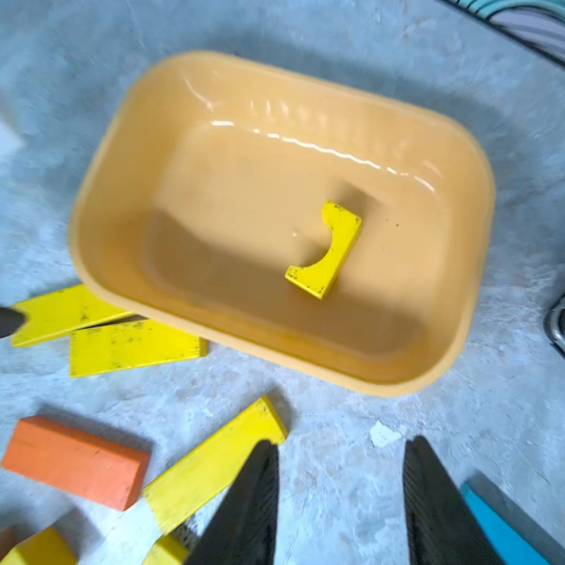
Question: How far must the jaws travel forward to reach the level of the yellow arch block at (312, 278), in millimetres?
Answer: Looks like 151 millimetres.

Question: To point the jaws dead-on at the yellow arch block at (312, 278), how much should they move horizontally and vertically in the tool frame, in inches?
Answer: The sideways and vertical offset from the gripper's axis to the yellow arch block at (312, 278) is 0.5 inches to the left and 1.8 inches down.

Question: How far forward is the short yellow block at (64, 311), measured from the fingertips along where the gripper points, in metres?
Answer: 0.152 metres ahead.

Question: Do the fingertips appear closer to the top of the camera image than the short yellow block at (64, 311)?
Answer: No.

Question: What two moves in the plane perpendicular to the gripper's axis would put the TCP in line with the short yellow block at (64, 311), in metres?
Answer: You'd move 0.184 metres to the left and 0.073 metres down.

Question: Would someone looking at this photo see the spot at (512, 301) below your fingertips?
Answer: No.

